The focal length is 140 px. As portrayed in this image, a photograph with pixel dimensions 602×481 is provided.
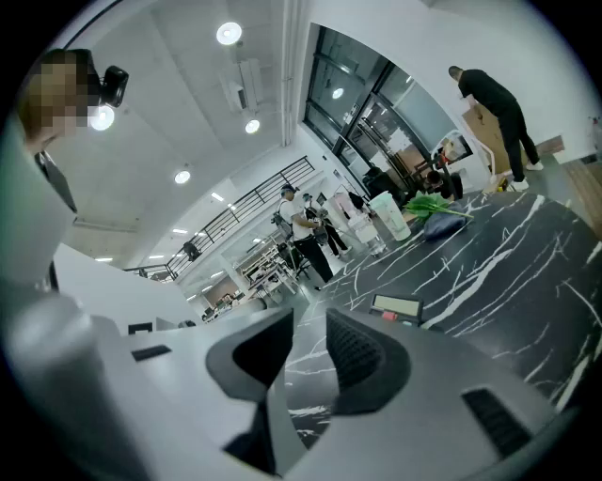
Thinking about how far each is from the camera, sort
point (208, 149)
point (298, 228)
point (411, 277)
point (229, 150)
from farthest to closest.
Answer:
point (229, 150) > point (208, 149) > point (298, 228) > point (411, 277)

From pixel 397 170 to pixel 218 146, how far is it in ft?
19.635

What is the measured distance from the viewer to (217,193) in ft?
18.102

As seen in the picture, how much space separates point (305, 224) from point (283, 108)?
5.031 meters

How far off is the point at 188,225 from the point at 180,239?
83.1 centimetres

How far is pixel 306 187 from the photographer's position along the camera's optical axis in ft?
19.067

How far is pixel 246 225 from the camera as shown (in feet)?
16.702

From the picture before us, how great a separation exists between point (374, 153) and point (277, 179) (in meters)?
3.840

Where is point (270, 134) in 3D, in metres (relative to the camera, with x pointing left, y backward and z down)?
(1.451, -5.318, -4.577)

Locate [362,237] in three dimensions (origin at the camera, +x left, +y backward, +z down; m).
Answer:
(-0.248, -0.573, -0.009)

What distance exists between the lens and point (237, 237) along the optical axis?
16.555ft

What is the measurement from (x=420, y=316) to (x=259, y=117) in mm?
6552

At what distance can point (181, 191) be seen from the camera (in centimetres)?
436.4

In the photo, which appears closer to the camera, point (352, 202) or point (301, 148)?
point (352, 202)

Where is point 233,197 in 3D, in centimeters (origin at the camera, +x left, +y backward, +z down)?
(299.1, -560.7, -178.3)

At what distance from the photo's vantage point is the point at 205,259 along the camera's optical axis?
191.62 inches

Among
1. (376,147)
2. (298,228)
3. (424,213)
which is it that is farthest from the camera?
(376,147)

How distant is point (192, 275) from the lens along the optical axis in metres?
4.753

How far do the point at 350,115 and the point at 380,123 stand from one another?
0.905 metres

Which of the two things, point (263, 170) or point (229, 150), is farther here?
point (263, 170)

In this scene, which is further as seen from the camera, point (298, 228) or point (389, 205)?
point (298, 228)

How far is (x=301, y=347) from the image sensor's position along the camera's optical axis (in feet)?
1.156

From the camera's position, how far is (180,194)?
4.438m
